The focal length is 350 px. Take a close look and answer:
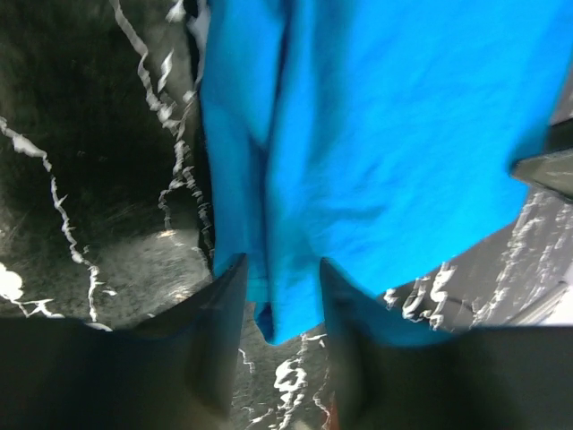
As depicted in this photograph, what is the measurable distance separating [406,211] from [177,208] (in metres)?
0.110

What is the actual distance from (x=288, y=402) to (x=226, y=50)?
0.263 meters

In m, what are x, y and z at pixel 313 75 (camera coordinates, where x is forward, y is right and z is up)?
(0.121, 0.009, 0.050)

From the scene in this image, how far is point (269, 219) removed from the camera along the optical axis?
0.445ft

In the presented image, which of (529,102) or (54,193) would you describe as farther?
(529,102)

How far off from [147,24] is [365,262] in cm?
13.4

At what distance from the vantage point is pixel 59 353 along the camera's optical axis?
0.107 ft

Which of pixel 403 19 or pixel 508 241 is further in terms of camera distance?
pixel 508 241

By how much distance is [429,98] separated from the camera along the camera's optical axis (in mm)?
156

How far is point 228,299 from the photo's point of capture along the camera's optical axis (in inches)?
3.90

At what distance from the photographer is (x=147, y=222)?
141 mm

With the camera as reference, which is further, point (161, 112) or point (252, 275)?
point (252, 275)

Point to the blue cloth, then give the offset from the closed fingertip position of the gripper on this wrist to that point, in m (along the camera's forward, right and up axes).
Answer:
(376, 133), offset (-0.004, 0.039, 0.054)

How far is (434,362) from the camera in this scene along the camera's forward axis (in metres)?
0.043

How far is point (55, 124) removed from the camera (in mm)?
109

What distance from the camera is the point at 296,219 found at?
0.141 metres

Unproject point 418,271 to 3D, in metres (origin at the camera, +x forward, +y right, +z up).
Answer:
(0.212, 0.080, -0.033)

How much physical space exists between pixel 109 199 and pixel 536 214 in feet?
1.397
